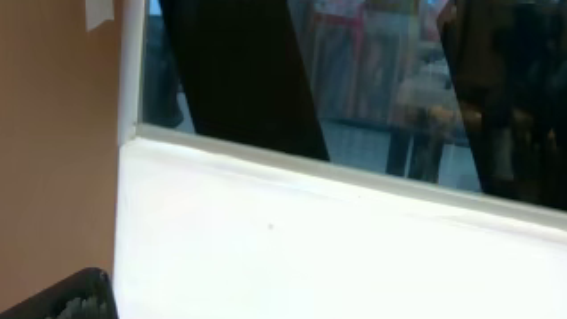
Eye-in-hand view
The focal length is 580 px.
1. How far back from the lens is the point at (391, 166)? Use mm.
771 millimeters.
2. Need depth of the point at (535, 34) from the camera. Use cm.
65.9 centimeters.
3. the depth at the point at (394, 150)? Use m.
0.764 meters.
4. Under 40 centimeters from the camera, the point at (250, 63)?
Nope.
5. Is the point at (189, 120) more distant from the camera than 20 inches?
Yep.
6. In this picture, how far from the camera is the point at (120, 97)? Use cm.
84.9 centimeters.
